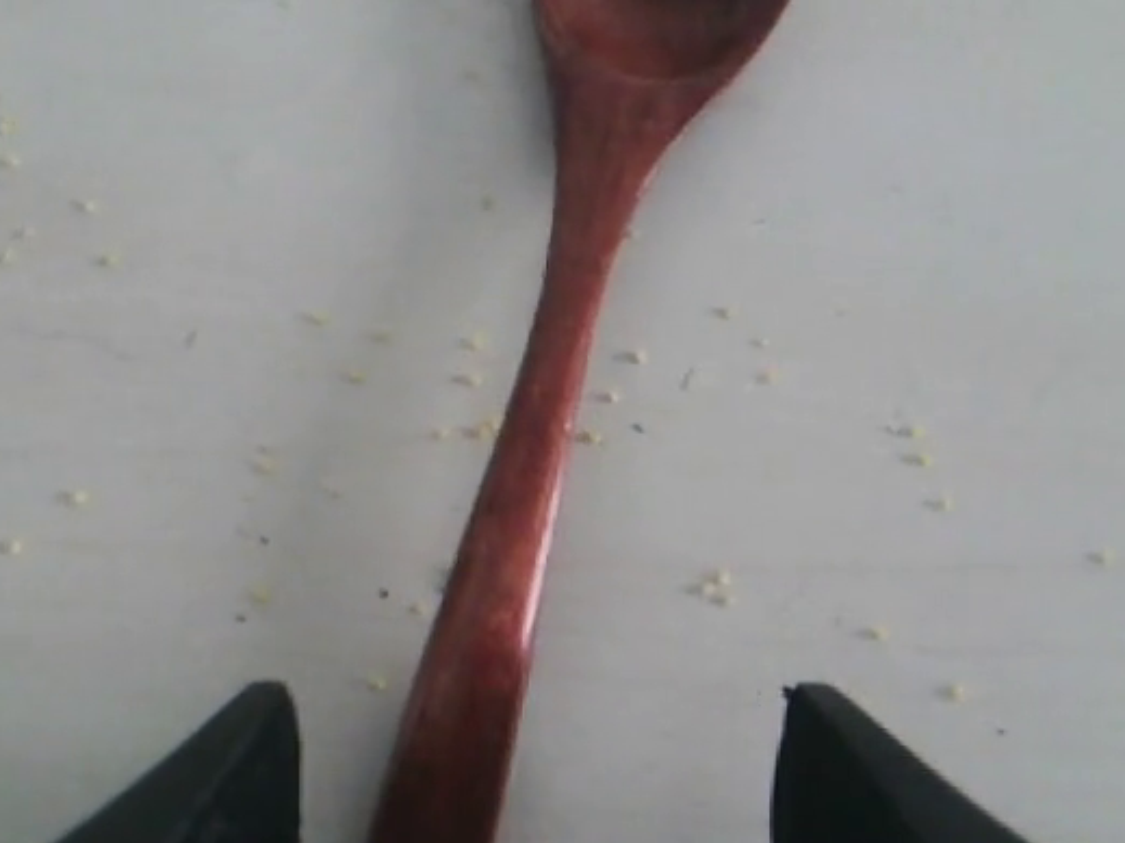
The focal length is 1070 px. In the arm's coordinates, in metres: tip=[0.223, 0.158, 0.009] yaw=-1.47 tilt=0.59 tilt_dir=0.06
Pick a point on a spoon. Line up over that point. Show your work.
Spoon: pixel (631, 66)
Going straight down, the gripper lands at: (533, 753)
Offset right in the picture ~ 0.013 m
Offset up in the picture ~ 0.103 m
Picture right, in the arm's axes = (cos(yaw), sin(yaw)) = (cos(-1.47), sin(-1.47)) = (0.101, -0.995)
Picture up, in the arm's axes = (-sin(yaw), cos(yaw)) = (0.995, 0.101)
Move = offset right * picture right + offset up * picture up = 0.013 * (0.101, -0.995) + 0.103 * (0.995, 0.101) = (0.104, -0.003) m
Goal = tip + move = (0.223, 0.158) + (0.104, -0.003) = (0.327, 0.155) m
Distance to move = sqrt(0.104**2 + (-0.003)**2) = 0.104 m
Lined up to begin with (within 0.02 m)? 0.104 >= 0.02, so no
